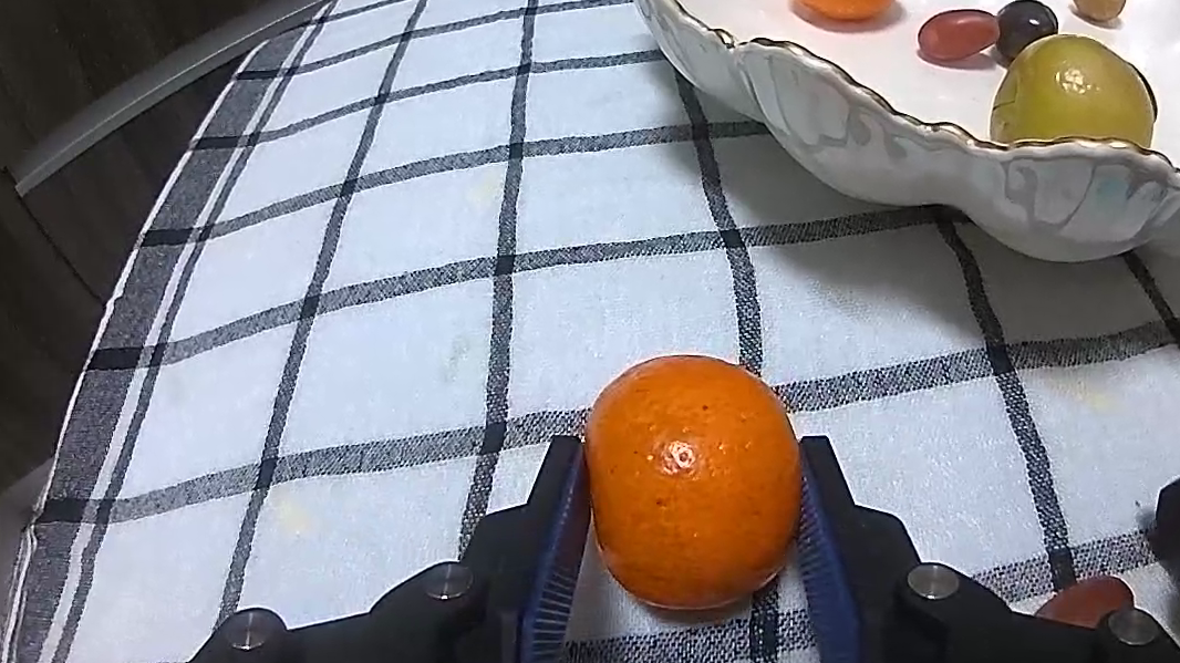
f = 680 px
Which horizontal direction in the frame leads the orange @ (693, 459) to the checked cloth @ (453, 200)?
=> left
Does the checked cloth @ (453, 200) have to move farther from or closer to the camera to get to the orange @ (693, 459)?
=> closer
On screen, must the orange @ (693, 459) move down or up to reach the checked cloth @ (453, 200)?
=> up
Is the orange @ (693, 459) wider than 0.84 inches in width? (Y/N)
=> Y
